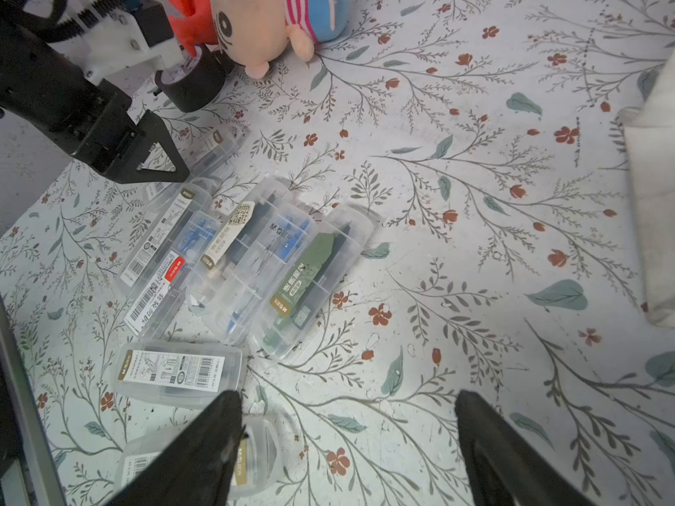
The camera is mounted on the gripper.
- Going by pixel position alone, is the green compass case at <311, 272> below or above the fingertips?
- above
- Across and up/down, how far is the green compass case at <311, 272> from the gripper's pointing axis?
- left: 0.033 m / down: 0.034 m
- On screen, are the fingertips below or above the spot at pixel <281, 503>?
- above
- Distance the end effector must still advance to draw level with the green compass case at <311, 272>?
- 0.139 m
